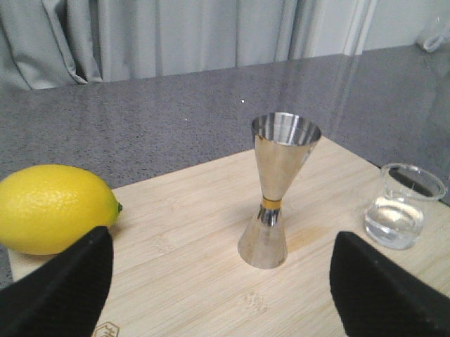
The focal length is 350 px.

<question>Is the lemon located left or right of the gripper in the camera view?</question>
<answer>Left</answer>
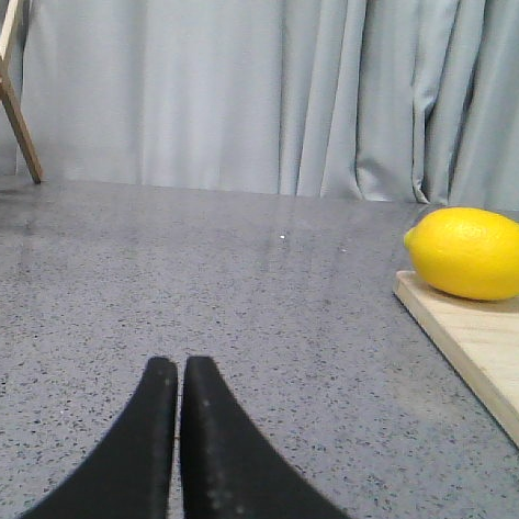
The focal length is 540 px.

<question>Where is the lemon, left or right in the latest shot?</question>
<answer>Right</answer>
